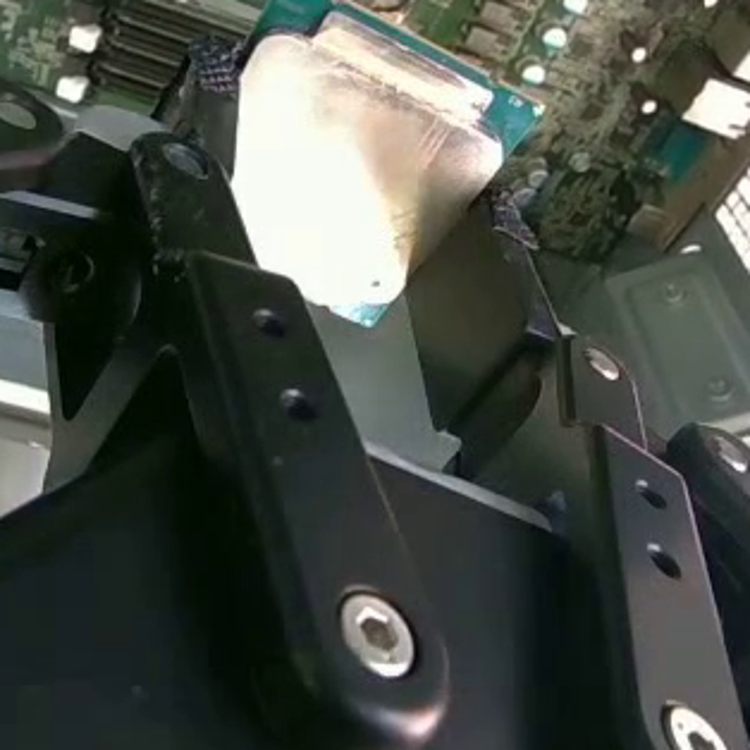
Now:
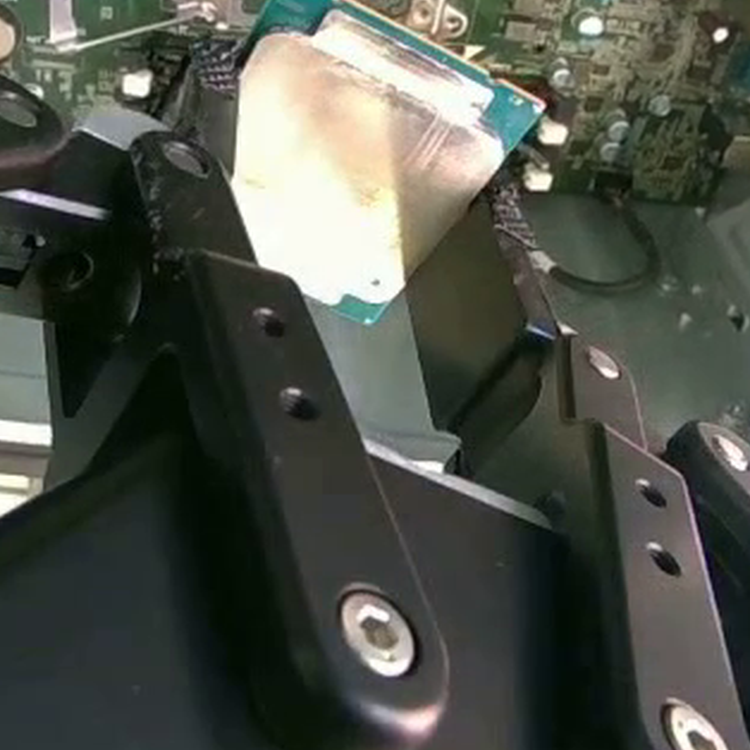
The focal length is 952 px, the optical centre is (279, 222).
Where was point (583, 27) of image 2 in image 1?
[527, 73]
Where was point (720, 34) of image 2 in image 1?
[648, 106]
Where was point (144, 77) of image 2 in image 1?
[92, 33]
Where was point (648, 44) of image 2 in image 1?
[581, 102]
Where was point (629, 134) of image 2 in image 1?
[546, 184]
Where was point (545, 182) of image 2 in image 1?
hidden
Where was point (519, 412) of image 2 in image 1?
on the gripper
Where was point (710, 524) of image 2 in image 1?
on the gripper
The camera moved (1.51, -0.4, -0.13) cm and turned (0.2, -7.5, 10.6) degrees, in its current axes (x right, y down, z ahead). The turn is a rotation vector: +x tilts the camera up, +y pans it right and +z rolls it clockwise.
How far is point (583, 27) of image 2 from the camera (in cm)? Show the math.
Same point in image 1: (527, 73)
Lens distortion: small
Corrected for the turn = (527, 73) rotated by (-0.2, 7.5, -10.6) degrees = (631, 14)
Disparity in x = 631 - 583 = 48 px
Pixels from centre = 631 - 279 = 352 px
Depth = (focal length * move right - pixels from centre * move ahead) / disparity = (952 * 1.51 - 352 * (-0.13)) / 48 = (1437.52 - (-45.76)) / 48 = 1483.28 / 48 = 30.9 cm
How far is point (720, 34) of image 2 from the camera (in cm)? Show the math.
Same point in image 1: (648, 106)
Lens distortion: small
Corrected for the turn = (648, 106) rotated by (-0.2, 7.5, -10.6) degrees = (769, 21)
Disparity in x = 769 - 720 = 49 px
Pixels from centre = 769 - 279 = 490 px
Depth = (focal length * move right - pixels from centre * move ahead) / disparity = (952 * 1.51 - 490 * (-0.13)) / 49 = (1437.52 - (-63.7)) / 49 = 1501.22 / 49 = 30.6 cm
